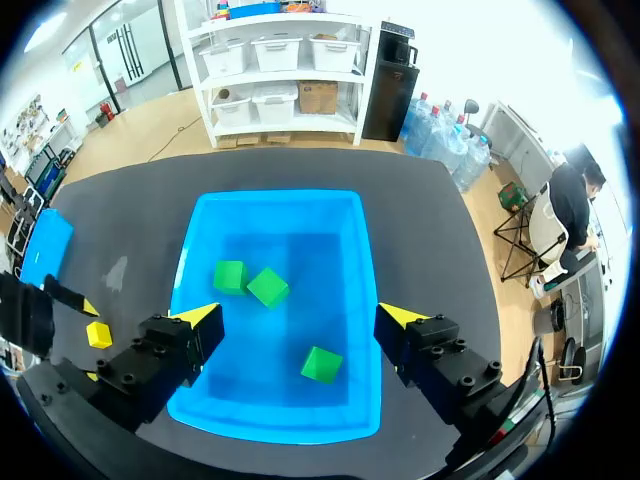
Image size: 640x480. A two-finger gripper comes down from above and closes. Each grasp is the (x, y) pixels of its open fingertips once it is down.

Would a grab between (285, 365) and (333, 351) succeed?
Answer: No

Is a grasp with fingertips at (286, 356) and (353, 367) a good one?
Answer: No

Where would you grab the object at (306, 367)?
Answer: [[313, 393], [326, 331]]

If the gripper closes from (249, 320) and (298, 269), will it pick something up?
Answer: Yes

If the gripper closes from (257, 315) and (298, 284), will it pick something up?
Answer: Yes

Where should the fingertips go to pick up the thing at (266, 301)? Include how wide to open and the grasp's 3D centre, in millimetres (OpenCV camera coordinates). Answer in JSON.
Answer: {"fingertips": [[255, 304], [285, 277]], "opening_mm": 44, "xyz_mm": [-39, 62, 217]}

